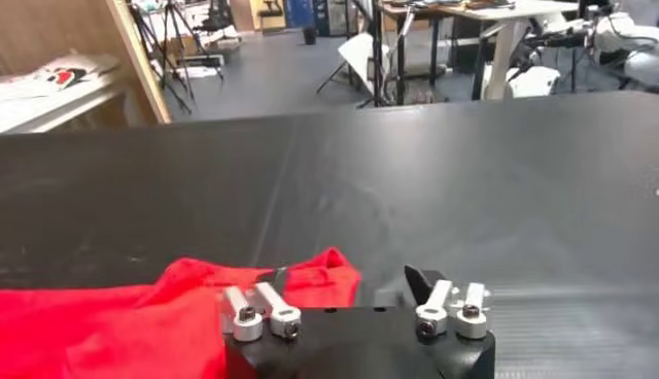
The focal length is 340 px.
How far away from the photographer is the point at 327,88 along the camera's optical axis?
3.447m

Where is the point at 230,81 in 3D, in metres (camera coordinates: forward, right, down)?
(3.995, -1.200, -1.337)

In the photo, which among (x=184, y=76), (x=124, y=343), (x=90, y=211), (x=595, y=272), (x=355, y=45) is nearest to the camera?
(x=124, y=343)

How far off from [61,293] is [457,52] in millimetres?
3917

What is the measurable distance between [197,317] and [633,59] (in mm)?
1818

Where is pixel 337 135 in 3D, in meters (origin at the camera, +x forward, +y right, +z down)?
(0.462, 0.008, -0.081)

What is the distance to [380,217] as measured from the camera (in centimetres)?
30.9

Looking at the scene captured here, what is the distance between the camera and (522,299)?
0.738 feet

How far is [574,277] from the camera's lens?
0.771ft

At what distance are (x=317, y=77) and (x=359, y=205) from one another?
3751 millimetres

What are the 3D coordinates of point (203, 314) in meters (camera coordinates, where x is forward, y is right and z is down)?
(0.224, -0.085, 0.080)

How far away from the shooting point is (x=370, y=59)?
306.9cm

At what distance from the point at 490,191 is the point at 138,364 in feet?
1.039

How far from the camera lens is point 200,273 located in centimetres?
25.1

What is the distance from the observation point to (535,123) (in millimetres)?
439

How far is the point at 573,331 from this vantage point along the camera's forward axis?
0.664 ft

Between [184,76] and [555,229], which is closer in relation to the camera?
[555,229]

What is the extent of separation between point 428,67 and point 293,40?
3188 millimetres

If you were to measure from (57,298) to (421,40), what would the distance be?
4825 mm

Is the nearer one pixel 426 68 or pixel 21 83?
pixel 21 83

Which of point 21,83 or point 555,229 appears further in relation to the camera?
point 21,83

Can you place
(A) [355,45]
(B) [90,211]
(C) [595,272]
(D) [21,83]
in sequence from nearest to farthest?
(C) [595,272] → (B) [90,211] → (D) [21,83] → (A) [355,45]

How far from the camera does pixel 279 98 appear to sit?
3322 millimetres
